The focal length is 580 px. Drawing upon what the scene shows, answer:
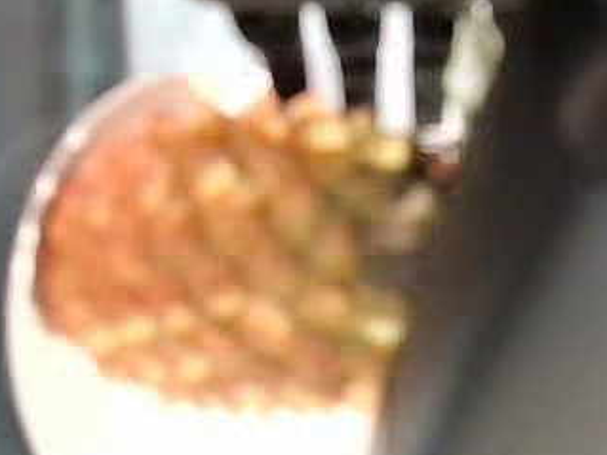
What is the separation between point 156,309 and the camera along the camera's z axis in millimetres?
160

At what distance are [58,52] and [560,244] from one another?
0.21m

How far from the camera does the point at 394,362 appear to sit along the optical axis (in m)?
0.09

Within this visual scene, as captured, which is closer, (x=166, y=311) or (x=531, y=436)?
(x=531, y=436)

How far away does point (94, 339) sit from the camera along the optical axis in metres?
0.17

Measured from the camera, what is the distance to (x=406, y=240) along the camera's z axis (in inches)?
5.22

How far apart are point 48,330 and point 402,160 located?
11.5 cm

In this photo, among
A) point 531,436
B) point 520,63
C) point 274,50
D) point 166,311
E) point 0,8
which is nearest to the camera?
point 520,63

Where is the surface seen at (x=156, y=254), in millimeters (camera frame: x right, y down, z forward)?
(-37, 6, 157)

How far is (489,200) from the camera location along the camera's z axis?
64 millimetres

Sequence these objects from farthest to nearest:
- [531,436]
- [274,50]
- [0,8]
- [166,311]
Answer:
[0,8] > [166,311] > [274,50] > [531,436]

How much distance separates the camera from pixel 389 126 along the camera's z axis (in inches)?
5.55

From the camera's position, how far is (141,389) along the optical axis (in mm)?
186

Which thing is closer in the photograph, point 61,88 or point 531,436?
point 531,436

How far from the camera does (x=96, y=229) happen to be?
0.17 metres

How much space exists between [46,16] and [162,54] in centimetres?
4.7

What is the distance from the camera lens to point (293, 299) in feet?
0.47

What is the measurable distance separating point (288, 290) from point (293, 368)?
22 millimetres

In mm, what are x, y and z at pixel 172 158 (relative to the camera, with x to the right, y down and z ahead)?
(-34, -18, 159)

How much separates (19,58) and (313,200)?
5.21 inches

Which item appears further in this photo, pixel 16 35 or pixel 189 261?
pixel 16 35

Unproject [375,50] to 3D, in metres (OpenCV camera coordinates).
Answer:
(0.016, -0.039, 0.123)

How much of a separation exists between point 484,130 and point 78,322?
0.14 m
